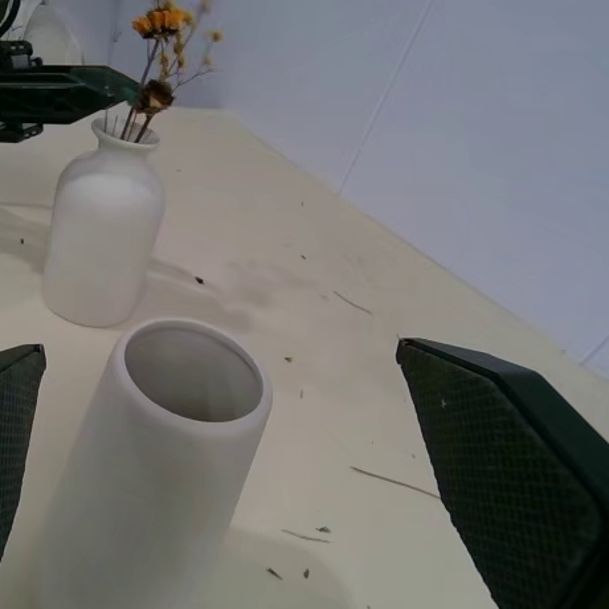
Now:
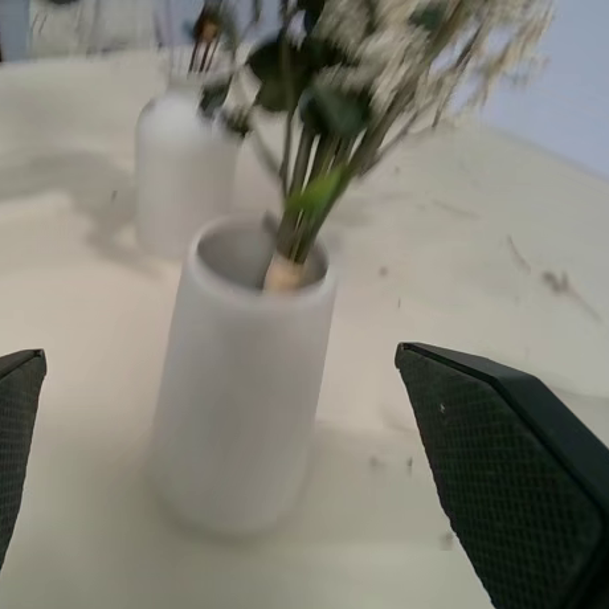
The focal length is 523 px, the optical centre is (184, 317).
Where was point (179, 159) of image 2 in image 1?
[101, 221]
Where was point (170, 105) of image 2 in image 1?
[99, 164]
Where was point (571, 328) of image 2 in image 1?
hidden
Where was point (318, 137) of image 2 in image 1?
moved
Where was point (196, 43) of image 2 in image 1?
[136, 112]
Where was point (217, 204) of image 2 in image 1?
[134, 271]
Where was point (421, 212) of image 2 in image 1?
[324, 302]
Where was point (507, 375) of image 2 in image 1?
on the gripper
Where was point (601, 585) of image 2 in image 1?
on the gripper
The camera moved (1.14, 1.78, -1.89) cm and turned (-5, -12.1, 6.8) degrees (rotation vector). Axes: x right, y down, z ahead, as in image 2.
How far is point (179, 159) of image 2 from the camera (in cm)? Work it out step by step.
Match in image 1: (101, 221)
Lens distortion: small
With the camera's turn undone = (101, 221) rotated by (5, 12.1, -6.8) degrees = (198, 179)
Parallax in y = 179 - 159 = 20 px
Pixels from centre = 179 - 317 = -138 px
Depth = (focal length · move down - pixels from centre · move ahead) / parallax = (523 · 1.78 - (-138) · (-1.89)) / 20 = (930.94 - 260.82) / 20 = 670.12 / 20 = 33.5 cm
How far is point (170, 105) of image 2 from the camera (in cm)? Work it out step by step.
Match in image 1: (99, 164)
Lens distortion: small
With the camera's turn undone = (99, 164) rotated by (5, 12.1, -6.8) degrees = (189, 121)
Parallax in x = 189 - 170 = 19 px
Pixels from centre = 189 - 184 = 5 px
Depth = (focal length · move right - pixels from centre · move ahead) / parallax = (523 · 1.14 - 5 · (-1.89)) / 19 = (596.22 - (-9.45)) / 19 = 605.67 / 19 = 31.9 cm
